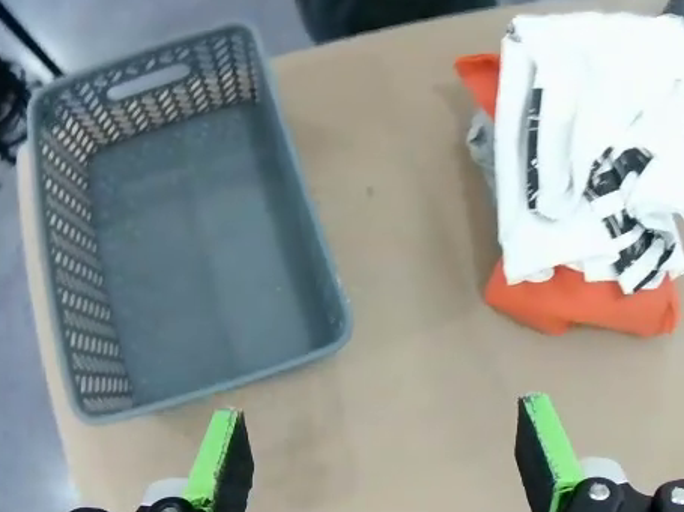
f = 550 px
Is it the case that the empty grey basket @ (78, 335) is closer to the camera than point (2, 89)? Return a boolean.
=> true
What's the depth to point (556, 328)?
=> The image puts point (556, 328) at a depth of 48.7 centimeters.
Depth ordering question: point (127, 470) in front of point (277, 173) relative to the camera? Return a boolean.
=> true
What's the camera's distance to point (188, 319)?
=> The distance from the camera to point (188, 319) is 50.6 centimeters.
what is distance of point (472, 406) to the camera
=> Point (472, 406) is at a depth of 49.1 centimeters.
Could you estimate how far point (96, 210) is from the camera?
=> From the viewpoint of this photo, point (96, 210) is 53.2 centimeters away.
